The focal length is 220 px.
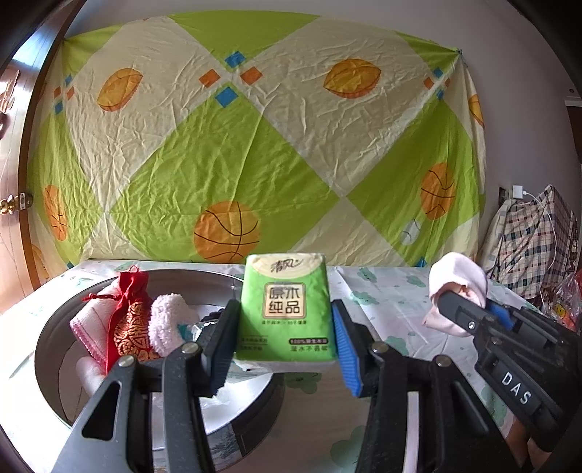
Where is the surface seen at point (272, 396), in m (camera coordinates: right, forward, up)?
(-0.008, 0.132, -0.104)

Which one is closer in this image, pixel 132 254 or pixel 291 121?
pixel 291 121

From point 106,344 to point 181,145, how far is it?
391 mm

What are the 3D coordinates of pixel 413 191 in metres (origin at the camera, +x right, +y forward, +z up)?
(0.329, 0.488, 0.147)

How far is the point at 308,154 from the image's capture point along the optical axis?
424 mm

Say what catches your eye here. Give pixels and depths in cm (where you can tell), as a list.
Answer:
- red embroidered pouch [129,323]: 16.5 cm
- checked bag [535,239]
- green tissue pack [286,309]: 10.9 cm
- pink cloth [89,327]
- round metal tin [47,349]
- fluffy white sock [166,323]: 17.3 cm

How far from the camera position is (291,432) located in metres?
0.14

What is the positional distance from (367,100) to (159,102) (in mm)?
464

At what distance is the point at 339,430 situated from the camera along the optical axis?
139mm

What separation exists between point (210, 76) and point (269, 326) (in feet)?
1.63

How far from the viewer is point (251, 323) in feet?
0.35

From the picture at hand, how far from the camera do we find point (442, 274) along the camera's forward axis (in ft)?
0.40

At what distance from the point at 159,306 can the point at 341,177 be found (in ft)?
1.35

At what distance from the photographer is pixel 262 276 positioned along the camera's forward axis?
12.4cm

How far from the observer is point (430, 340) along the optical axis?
0.815 feet

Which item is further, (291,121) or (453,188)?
(453,188)

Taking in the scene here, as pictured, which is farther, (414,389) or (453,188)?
(453,188)

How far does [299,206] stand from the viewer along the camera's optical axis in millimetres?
462
